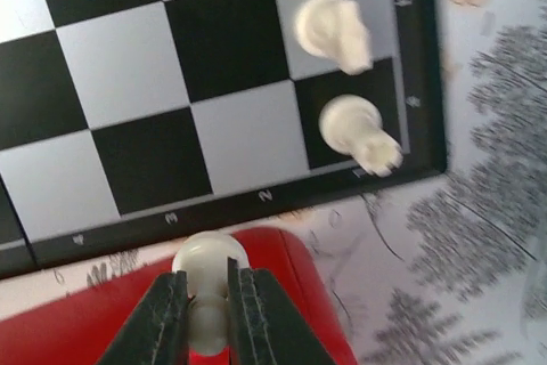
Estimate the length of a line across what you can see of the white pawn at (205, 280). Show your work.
Real span ≈ 2.2 cm
Edges: (189, 343), (219, 232)
Span in pixels = √((219 - 189)² + (343 - 232)²) = 115 px
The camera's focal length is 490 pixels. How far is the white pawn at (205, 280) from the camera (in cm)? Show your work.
Depth = focal length · real span / span in pixels = 490 · 2.2 / 115 = 9.4 cm
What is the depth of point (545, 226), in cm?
19.0
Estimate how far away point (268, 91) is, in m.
0.149
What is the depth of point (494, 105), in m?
0.172
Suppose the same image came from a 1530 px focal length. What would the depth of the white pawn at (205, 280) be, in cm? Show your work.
Depth = focal length · real span / span in pixels = 1530 · 2.2 / 115 = 29.3 cm
